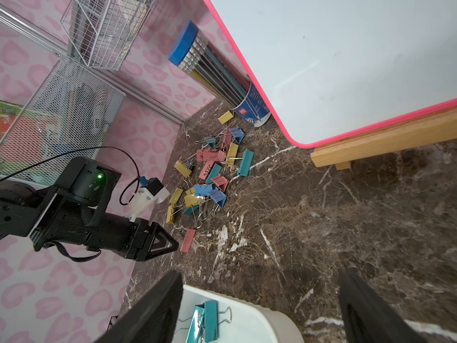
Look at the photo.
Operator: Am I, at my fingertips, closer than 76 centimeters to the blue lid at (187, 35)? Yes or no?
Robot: yes
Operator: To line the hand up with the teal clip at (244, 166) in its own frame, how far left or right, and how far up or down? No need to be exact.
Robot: Shift 3 centimeters left and 8 centimeters down.
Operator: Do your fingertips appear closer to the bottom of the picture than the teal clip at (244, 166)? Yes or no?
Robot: Yes.
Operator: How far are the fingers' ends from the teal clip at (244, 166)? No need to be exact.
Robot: Around 31 centimeters, I'd say.
